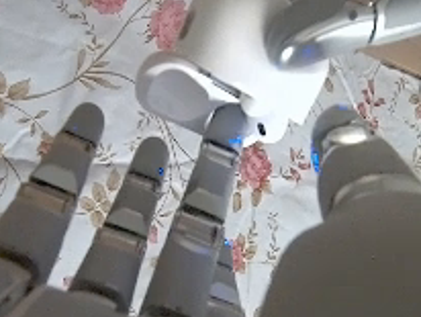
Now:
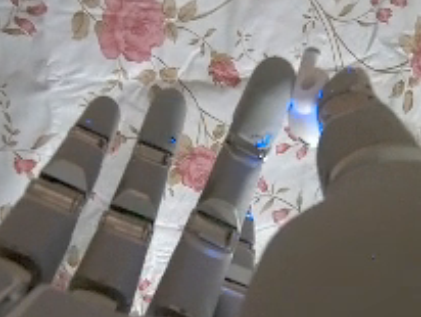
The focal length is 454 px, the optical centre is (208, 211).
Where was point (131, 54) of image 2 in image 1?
out of view
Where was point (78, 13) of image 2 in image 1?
out of view
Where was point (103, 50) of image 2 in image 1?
out of view
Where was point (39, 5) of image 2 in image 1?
out of view
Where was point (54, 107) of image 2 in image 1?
out of view
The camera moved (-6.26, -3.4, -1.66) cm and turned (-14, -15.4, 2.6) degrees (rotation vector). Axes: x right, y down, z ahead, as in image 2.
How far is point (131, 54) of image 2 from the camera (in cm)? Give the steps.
In image 1: out of view, so can't triangulate
Depth by eye ~ 54.0 cm
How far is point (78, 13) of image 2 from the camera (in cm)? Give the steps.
In image 1: out of view, so can't triangulate
Depth by eye ~ 51.4 cm
